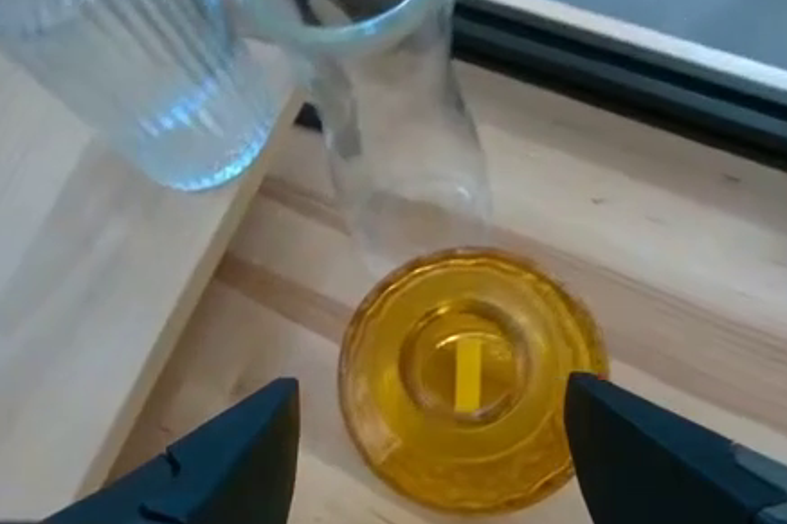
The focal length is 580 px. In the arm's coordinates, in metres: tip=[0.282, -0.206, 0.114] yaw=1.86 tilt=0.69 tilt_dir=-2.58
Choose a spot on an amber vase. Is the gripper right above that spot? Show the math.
Amber vase: at (470, 373)
Going straight down, the gripper lands at: (453, 419)
Offset right in the image ≈ 0.005 m
Offset up in the image ≈ 0.011 m
Image right, in the arm's axes = (cos(yaw), sin(yaw)) = (cos(1.86), sin(1.86)) = (-0.285, 0.958)
Image up, in the arm's axes = (-sin(yaw), cos(yaw)) = (-0.958, -0.285)
Move = offset right × image right + offset up × image up = 0.005 × (-0.285, 0.958) + 0.011 × (-0.958, -0.285) = (-0.012, 0.002) m
Target = tip + move = (0.282, -0.206) + (-0.012, 0.002) = (0.270, -0.204) m
Length of the move = √((-0.012)² + 0.002²) = 0.012 m
Lined up (within 0.02 m)? 0.012 < 0.02, so yes
